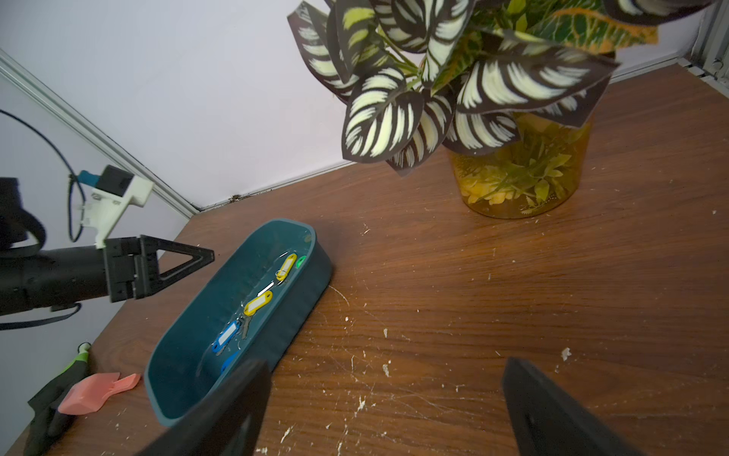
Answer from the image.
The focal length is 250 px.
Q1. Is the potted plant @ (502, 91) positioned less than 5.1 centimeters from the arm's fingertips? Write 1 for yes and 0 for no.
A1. 0

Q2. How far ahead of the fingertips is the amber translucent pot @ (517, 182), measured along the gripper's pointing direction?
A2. 20.4 centimeters

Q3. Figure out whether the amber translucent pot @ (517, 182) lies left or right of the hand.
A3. Right

